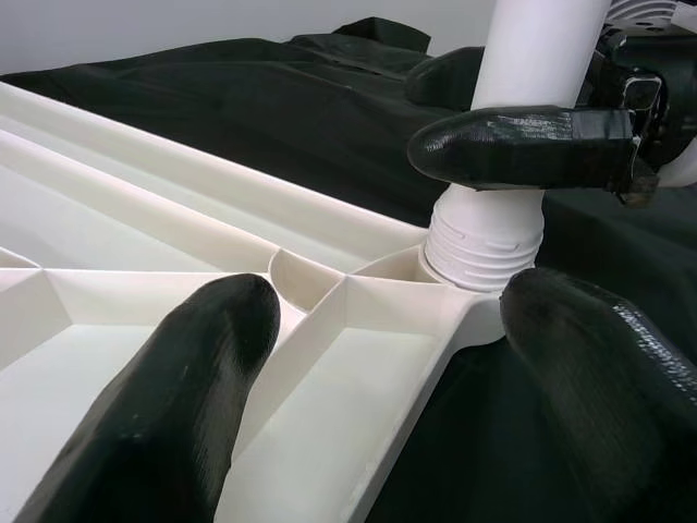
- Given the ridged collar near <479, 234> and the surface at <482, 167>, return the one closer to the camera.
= surface at <482, 167>
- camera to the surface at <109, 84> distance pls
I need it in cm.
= 44
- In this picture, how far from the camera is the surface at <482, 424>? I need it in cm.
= 18
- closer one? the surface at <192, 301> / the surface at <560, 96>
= surface at <192, 301>
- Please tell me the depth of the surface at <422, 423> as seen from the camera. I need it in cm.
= 17
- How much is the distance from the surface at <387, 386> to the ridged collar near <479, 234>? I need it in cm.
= 7
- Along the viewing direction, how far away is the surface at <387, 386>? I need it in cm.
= 17
